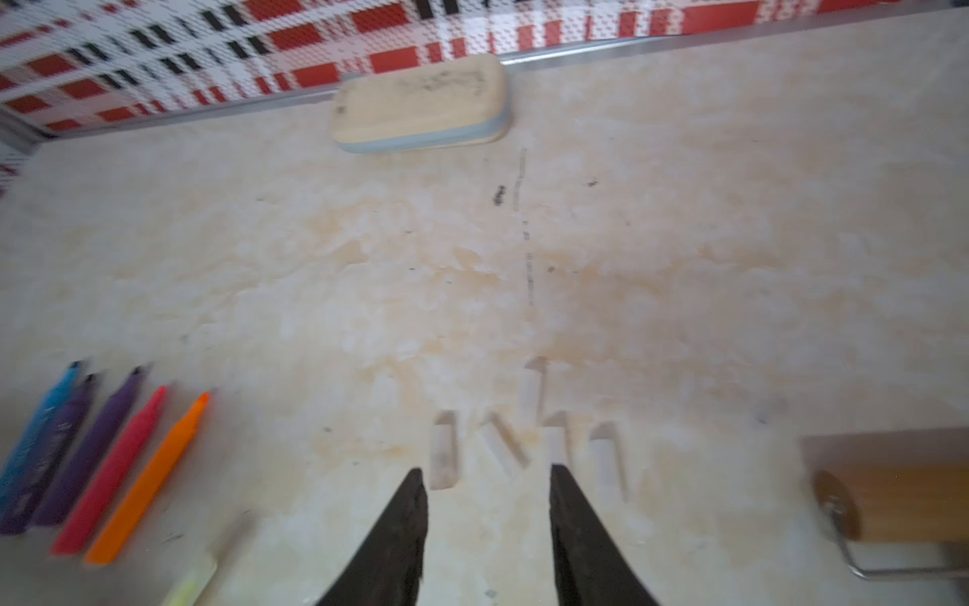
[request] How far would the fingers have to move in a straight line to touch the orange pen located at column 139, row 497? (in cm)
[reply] My estimate: 31.9 centimetres.
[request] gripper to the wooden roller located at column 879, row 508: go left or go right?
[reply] Hmm, right.
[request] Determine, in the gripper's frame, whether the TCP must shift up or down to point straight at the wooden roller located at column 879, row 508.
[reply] You'd move down.
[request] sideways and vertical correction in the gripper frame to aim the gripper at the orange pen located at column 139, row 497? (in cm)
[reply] It's 26.3 centimetres to the left and 15.0 centimetres down.
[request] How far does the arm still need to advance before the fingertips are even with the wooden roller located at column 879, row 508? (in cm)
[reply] 3.6 centimetres along the approach axis.
